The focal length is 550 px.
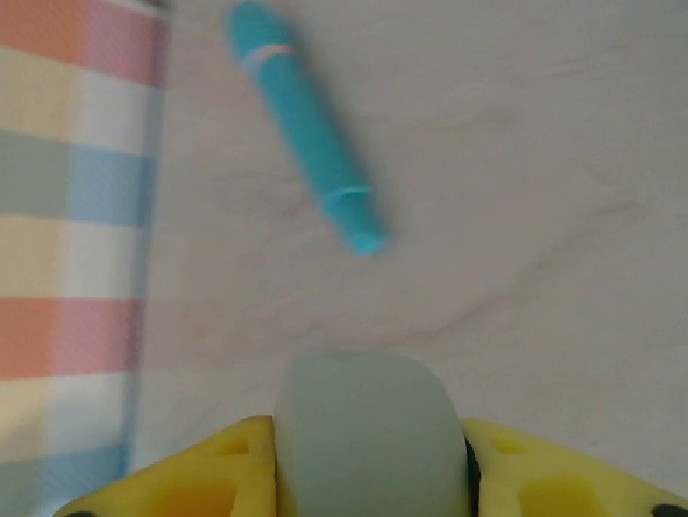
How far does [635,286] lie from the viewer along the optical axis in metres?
0.222

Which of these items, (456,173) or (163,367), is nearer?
(456,173)

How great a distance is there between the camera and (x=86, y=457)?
644 millimetres

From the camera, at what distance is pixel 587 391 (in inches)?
9.22

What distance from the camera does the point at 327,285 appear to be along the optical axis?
0.375 meters

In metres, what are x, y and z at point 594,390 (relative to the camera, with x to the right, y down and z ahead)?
(0.107, 0.056, 0.232)

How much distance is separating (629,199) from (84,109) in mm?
599

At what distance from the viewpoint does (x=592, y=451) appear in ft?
0.759

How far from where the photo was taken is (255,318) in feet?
1.441

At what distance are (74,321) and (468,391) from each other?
1.665 ft

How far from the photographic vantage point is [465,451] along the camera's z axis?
0.077 metres

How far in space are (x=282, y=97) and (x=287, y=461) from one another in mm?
329

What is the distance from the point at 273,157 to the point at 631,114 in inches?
10.78

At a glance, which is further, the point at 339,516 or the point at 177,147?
the point at 177,147

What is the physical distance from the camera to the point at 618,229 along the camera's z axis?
0.228 meters

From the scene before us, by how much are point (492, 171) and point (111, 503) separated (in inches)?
9.74

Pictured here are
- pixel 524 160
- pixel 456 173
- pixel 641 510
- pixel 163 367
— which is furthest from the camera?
pixel 163 367

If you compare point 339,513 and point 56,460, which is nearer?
point 339,513

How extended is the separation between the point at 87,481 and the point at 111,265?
0.820ft

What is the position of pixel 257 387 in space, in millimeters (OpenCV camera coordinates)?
(-67, 100, 433)

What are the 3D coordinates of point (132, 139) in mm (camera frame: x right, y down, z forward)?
(-255, -144, 667)

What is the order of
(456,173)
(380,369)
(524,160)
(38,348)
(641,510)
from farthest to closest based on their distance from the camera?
1. (38,348)
2. (456,173)
3. (524,160)
4. (380,369)
5. (641,510)

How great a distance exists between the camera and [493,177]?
27.8 centimetres
